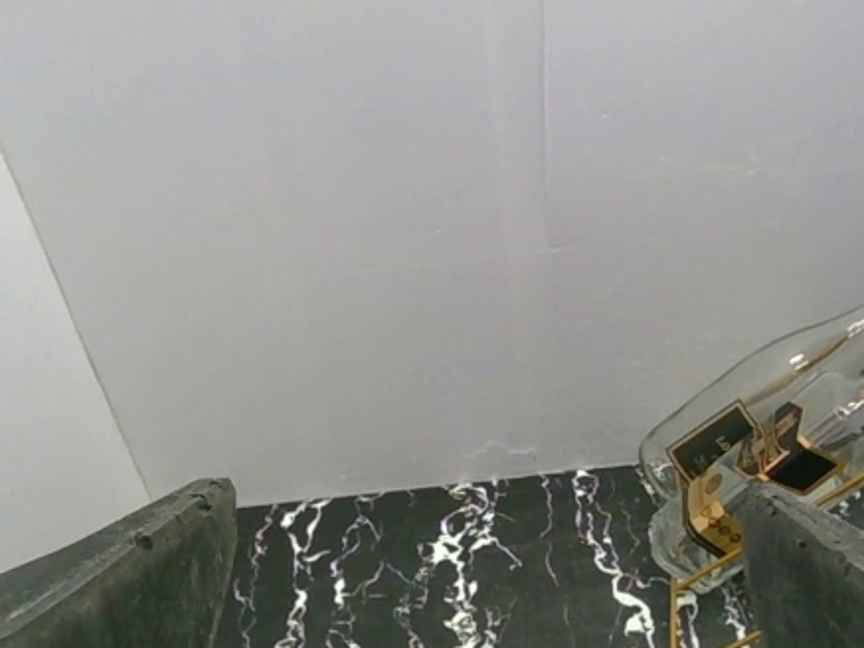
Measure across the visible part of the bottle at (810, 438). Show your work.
Physical size ≈ 6.8 cm
Opposite edges: (787, 403), (840, 483)
Apparent size = √((840 - 787)² + (483 - 403)²) = 96 px
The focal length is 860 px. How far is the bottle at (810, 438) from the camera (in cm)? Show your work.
Depth = focal length × physical size / apparent size = 860 × 6.8 / 96 = 60.9 cm
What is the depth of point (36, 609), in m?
0.09
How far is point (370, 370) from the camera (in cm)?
77.2
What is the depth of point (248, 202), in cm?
68.5
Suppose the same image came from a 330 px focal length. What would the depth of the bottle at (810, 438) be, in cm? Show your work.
Depth = focal length × physical size / apparent size = 330 × 6.8 / 96 = 23.4 cm
